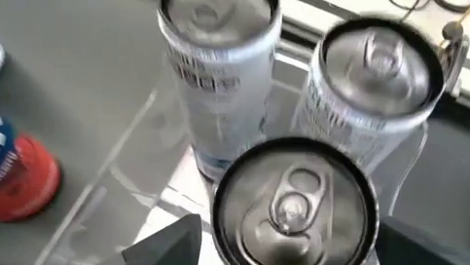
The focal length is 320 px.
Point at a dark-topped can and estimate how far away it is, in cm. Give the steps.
Location: (374, 86)
Endpoints: (313, 57), (425, 120)
Apparent span = sqrt((425 - 313)^2 + (120 - 57)^2) = 129 px
Real span: about 5.4 cm
Depth = focal length * real span / apparent span = 320 * 5.4 / 129 = 13.4 cm
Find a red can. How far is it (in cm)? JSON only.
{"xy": [2, 167], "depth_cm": 20.3}
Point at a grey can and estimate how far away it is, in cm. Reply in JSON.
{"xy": [218, 26], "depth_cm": 13.9}
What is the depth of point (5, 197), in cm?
22.0
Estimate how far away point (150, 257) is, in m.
0.071
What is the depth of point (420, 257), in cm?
8.0
